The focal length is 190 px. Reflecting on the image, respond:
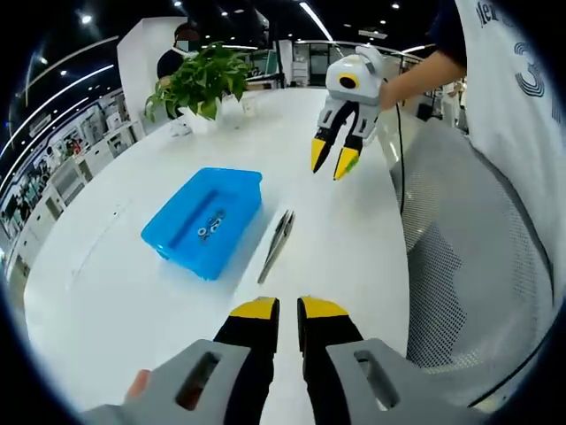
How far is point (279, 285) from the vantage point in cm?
20.6

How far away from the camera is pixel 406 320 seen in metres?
0.154

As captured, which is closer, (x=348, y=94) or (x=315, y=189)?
(x=348, y=94)

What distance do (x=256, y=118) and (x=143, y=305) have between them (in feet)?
2.475

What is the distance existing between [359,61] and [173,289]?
15.46 inches

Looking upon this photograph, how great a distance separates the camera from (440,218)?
223 mm

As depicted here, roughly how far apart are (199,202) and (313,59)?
626.2cm

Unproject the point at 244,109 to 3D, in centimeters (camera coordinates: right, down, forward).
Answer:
(-17.4, -44.8, 69.9)

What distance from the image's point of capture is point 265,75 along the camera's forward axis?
55.46 inches

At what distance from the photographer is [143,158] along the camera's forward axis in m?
0.546

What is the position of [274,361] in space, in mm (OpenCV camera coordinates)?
(-10, 147, 142)

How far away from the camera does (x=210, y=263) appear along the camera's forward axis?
0.645 feet

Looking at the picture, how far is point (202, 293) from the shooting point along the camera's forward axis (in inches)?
7.80

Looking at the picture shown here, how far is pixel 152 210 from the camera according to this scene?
0.317 meters

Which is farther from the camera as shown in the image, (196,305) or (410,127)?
(410,127)

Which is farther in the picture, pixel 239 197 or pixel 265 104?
pixel 265 104

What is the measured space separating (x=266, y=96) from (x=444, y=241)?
1361mm

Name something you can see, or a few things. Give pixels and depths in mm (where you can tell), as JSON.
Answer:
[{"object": "mesh chair", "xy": [451, 266]}, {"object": "container", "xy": [190, 260]}, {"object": "tweezers", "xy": [277, 243], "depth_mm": 249}]
